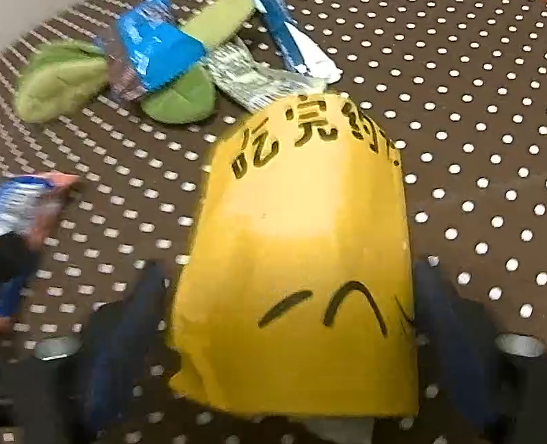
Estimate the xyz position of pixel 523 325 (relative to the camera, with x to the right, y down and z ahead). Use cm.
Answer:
(7.5, 3.4, 11.0)

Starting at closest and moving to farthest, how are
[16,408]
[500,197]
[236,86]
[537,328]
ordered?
[16,408], [537,328], [500,197], [236,86]

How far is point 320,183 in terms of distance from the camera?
9.8 cm

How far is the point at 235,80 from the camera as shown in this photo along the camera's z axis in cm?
18.0

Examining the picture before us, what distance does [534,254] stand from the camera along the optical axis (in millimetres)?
119

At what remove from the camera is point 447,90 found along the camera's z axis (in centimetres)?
16.1

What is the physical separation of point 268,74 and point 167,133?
5.5 cm

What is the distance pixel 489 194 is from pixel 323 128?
0.233 feet

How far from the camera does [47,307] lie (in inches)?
6.17

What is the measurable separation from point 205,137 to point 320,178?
0.097 meters

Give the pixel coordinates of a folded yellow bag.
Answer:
(301, 226)

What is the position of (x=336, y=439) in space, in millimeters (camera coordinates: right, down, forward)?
(17, 64, 110)

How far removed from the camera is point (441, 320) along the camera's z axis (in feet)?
0.283

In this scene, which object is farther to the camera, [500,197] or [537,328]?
[500,197]

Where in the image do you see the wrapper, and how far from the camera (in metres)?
(20, 202), 0.162 metres

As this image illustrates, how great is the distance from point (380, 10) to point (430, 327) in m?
0.175

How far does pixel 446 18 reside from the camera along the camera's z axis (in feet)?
0.604

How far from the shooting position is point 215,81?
18.2cm

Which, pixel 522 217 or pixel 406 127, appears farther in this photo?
pixel 406 127
